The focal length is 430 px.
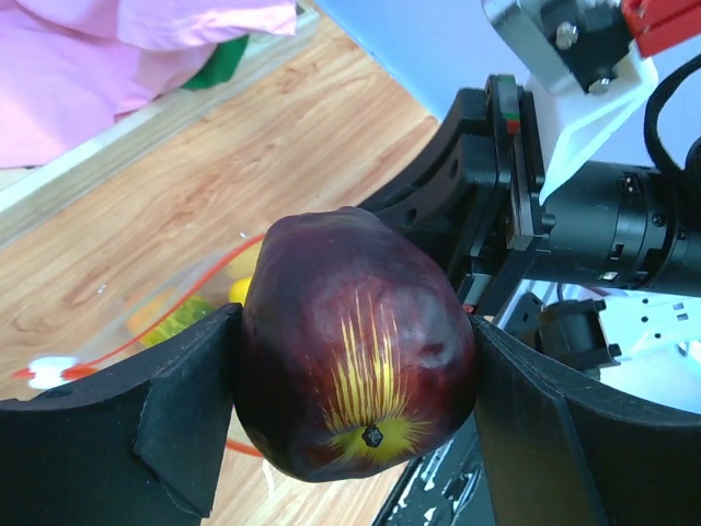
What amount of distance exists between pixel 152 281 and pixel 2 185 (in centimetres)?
16.3

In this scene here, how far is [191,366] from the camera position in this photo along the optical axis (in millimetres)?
98

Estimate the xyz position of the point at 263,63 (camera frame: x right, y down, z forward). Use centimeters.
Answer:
(-12.3, -26.7, 55.7)

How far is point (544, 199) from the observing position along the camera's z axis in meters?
0.164

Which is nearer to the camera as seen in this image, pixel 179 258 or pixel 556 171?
pixel 556 171

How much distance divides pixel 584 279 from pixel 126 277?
404mm

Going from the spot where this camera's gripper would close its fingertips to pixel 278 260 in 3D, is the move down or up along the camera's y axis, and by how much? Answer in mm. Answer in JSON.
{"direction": "up", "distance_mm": 20}

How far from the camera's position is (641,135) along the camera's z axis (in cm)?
57.7

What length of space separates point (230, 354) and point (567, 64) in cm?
12.8

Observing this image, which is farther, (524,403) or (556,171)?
(556,171)

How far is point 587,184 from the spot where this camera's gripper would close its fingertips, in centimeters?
10.9

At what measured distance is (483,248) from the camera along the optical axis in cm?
17.9

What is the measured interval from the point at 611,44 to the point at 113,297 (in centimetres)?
43.4

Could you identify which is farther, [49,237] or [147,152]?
[147,152]

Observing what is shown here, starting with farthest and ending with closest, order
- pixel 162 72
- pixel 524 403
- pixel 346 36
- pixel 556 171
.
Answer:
pixel 346 36
pixel 162 72
pixel 556 171
pixel 524 403

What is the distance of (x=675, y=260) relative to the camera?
171 millimetres

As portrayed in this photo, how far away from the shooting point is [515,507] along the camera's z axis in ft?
0.323

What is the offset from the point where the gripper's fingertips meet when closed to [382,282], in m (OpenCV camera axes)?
(0.007, -0.015, -0.040)

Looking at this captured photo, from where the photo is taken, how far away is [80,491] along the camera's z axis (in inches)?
2.50

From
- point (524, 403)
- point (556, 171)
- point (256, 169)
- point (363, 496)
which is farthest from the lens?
point (256, 169)

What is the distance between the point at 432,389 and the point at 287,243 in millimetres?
57

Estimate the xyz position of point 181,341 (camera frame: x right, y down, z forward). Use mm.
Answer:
(-45, 19, 108)

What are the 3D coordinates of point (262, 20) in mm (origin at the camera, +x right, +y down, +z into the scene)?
(-71, -185, 317)

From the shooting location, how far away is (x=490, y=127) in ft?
0.533

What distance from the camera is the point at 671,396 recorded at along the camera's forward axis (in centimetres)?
65.9

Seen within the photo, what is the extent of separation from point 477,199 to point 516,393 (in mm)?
78

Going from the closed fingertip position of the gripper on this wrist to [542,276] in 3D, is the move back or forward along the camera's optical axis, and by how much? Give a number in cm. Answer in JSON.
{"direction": "forward", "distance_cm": 3.8}
